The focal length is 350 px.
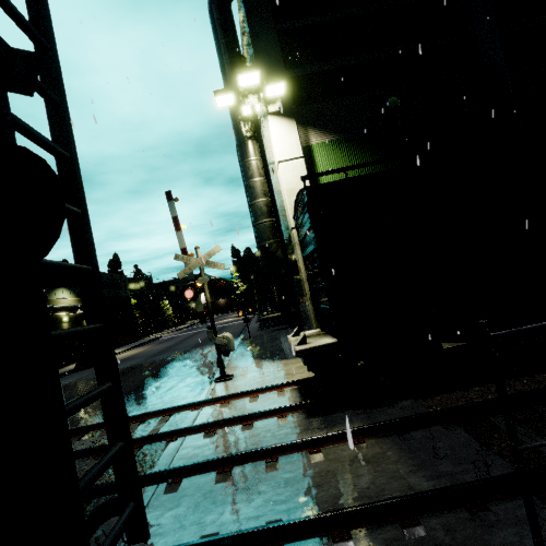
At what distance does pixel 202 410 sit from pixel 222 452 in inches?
130

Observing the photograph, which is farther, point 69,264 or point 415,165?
point 415,165

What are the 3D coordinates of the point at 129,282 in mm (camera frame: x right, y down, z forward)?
(-28753, 1859, 69064)

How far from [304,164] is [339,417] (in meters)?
8.98

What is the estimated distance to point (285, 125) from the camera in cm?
1295

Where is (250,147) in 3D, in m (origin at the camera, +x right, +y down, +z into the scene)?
(-0.89, -4.91, 13.80)

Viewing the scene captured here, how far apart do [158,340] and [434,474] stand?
50.9 m

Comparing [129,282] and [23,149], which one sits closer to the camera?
[23,149]

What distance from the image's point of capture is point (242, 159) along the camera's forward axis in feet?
45.7

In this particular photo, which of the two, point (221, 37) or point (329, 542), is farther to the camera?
point (221, 37)

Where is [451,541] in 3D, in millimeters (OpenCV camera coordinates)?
(1769, 2662, 3466)

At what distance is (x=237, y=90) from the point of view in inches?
549

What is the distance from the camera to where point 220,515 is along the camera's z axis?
15.2 feet

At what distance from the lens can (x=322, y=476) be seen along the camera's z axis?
5.09 meters

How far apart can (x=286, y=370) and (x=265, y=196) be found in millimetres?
6677

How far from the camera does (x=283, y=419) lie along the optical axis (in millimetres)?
7613

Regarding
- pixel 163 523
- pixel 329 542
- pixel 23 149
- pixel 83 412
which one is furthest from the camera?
pixel 83 412

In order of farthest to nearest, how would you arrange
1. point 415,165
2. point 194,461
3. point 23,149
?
1. point 415,165
2. point 194,461
3. point 23,149

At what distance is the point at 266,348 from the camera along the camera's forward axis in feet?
61.1

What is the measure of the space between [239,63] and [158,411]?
520 inches

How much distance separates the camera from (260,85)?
13252 millimetres

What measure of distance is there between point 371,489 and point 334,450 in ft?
4.27

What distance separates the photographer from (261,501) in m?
4.76
